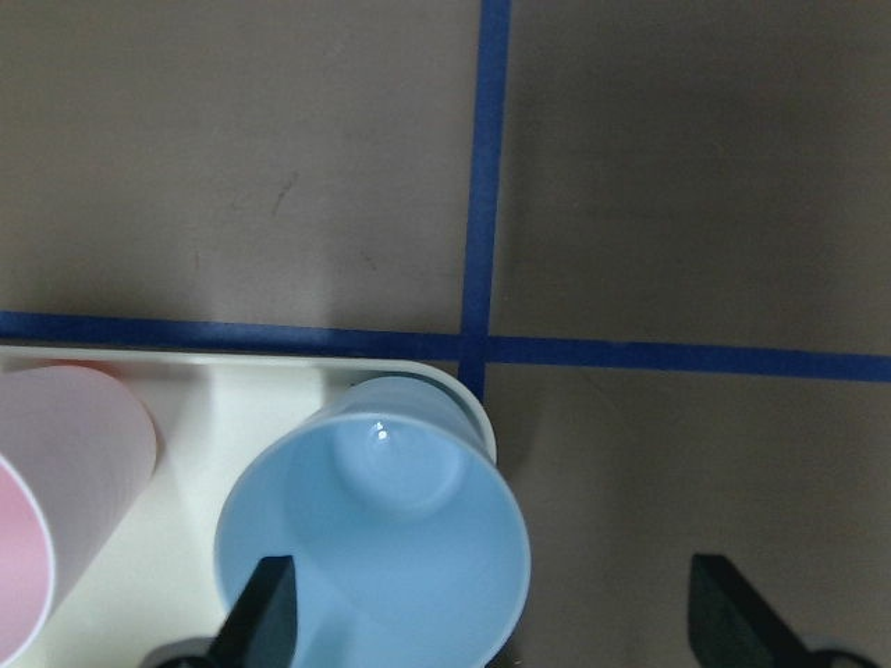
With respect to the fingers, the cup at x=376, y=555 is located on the left.
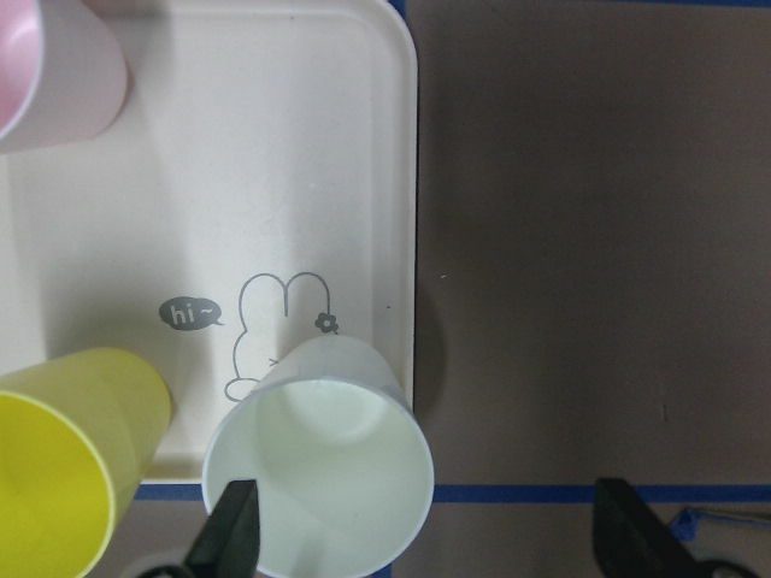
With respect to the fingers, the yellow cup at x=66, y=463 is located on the left.
